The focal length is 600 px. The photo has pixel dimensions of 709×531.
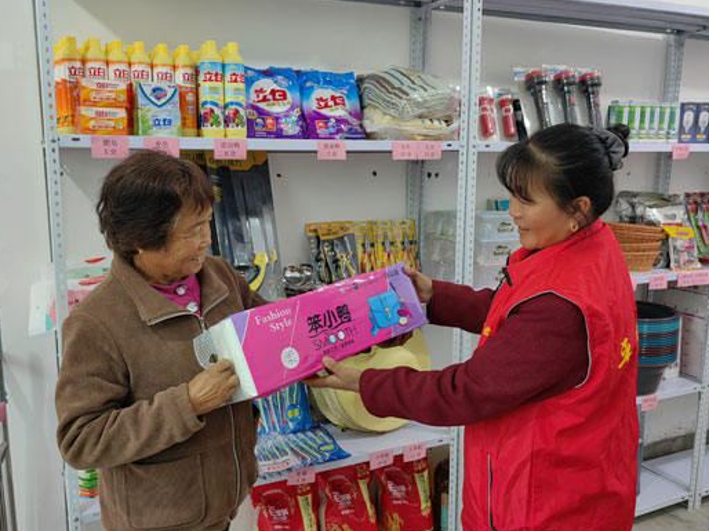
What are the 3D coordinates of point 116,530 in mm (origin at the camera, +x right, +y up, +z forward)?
(-526, -585, 1326)

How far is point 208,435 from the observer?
1344mm

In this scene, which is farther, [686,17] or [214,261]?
[686,17]

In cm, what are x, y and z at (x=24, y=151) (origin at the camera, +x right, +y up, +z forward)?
(-112, 39, 204)

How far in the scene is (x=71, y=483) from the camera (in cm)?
177

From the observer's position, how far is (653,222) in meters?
2.85

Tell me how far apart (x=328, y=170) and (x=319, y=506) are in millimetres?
1388

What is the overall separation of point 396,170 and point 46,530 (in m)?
1.98

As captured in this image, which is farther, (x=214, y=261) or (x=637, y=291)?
(x=637, y=291)

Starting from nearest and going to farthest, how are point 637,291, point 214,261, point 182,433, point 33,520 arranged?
point 182,433 < point 214,261 < point 33,520 < point 637,291

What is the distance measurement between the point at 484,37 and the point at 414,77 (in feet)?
2.48

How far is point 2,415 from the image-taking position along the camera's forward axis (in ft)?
6.13

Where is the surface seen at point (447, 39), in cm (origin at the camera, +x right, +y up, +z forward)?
(41, 100, 266)

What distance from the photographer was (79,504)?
5.94 feet

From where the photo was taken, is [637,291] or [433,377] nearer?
[433,377]

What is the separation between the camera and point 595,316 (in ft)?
4.07

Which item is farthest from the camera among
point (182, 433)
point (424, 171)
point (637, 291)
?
point (637, 291)

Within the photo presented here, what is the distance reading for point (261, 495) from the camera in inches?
91.7

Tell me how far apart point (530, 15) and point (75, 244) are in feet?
7.29

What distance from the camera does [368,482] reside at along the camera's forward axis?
255 cm

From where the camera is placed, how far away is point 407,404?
1354 mm

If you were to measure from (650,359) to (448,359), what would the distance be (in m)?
0.93

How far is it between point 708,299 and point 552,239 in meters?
2.11
